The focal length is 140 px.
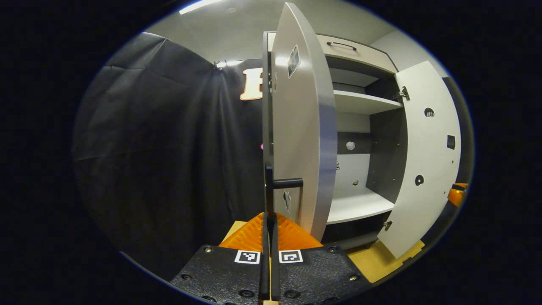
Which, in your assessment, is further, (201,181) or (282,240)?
(201,181)

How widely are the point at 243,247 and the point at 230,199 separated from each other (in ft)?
2.80

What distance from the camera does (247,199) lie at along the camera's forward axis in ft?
2.73

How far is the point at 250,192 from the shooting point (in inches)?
32.35

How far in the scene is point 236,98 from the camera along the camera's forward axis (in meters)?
0.75

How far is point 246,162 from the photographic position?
796mm

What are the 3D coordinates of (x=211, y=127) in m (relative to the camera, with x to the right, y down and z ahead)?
(-0.367, -0.191, 0.765)

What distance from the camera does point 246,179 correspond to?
81.2cm

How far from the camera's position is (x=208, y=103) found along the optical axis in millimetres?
751

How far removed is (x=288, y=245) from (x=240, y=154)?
2.442 feet

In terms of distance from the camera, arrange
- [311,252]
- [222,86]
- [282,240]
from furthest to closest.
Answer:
1. [222,86]
2. [282,240]
3. [311,252]

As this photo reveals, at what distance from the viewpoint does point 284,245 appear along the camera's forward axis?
0.08m

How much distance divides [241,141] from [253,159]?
0.442 feet

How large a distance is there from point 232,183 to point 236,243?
78.9 cm

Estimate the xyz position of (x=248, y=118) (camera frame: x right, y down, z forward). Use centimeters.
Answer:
(-13.0, -23.8, 76.1)

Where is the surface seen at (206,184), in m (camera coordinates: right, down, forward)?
(-0.394, 0.208, 0.748)

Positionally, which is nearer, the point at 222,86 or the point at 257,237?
the point at 257,237

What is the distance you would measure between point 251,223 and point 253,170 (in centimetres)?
69.7

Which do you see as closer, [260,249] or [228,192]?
[260,249]

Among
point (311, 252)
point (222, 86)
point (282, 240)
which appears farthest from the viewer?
point (222, 86)

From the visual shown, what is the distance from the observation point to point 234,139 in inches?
30.85

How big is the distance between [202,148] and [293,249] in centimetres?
81.2

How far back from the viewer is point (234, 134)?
779 millimetres
